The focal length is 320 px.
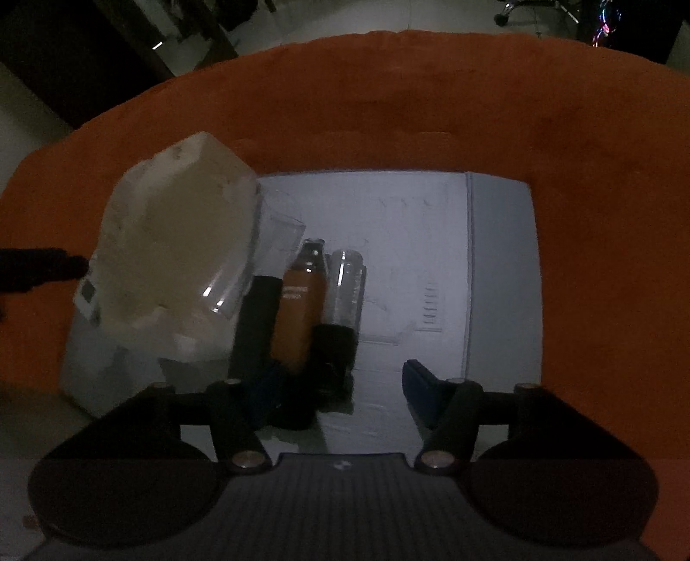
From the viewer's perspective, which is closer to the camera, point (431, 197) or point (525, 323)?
point (525, 323)

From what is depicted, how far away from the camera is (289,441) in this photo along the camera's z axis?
175 millimetres

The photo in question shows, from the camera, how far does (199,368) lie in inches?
8.09

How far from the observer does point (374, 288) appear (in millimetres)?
196

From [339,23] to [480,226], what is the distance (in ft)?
4.952

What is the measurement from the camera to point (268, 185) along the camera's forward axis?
246 millimetres

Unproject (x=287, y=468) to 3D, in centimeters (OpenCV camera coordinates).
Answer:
(-1.1, 3.4, 5.4)

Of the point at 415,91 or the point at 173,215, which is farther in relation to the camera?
the point at 415,91

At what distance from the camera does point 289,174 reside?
0.245 m

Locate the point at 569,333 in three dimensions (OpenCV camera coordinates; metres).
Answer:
(0.132, 0.025, 0.155)

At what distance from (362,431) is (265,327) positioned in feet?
0.264

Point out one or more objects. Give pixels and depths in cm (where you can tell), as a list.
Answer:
- clear bottle (345, 289)
- brown bottle (302, 307): 17.9 cm
- pale tray (496, 268): 17.9 cm
- tissue pack (177, 259): 17.6 cm
- orange cloth (431, 108): 22.9 cm

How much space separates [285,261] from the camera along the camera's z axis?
21.8 centimetres

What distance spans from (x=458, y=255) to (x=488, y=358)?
2.53 inches

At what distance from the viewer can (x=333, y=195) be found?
0.742ft

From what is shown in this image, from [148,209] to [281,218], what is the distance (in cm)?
9.8

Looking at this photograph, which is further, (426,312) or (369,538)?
(426,312)

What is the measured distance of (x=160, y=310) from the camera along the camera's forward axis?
162mm
